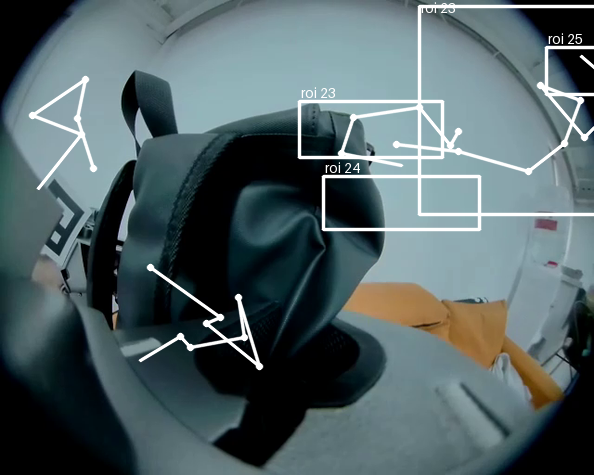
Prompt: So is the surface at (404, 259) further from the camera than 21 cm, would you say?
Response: Yes

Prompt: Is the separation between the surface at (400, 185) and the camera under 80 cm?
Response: Yes

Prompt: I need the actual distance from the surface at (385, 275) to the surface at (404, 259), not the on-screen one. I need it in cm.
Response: 9

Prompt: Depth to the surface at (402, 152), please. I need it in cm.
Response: 34

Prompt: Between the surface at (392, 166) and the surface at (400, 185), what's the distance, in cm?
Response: 6

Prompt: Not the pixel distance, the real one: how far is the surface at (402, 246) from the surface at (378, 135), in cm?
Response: 37

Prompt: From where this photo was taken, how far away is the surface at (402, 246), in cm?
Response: 39

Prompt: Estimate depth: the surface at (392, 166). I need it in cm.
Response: 36

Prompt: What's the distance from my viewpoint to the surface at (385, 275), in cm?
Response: 41

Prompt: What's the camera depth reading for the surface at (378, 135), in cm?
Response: 35

